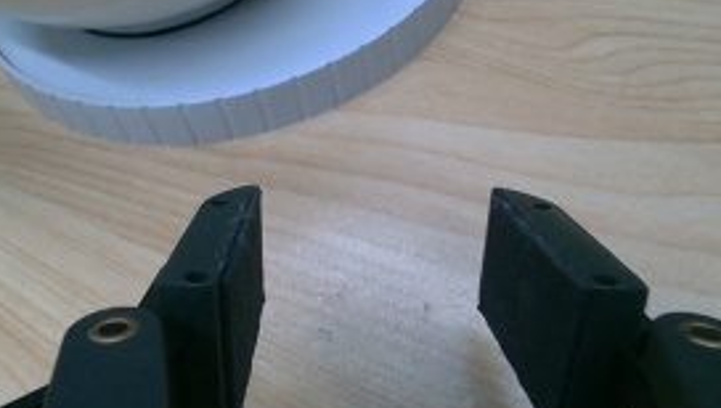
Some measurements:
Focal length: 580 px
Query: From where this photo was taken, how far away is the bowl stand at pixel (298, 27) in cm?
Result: 16 centimeters
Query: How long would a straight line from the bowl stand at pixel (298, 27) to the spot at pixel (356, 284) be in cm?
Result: 8 centimeters
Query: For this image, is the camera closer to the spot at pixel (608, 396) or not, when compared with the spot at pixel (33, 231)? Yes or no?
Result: yes
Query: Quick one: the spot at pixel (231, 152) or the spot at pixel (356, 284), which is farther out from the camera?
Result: the spot at pixel (231, 152)
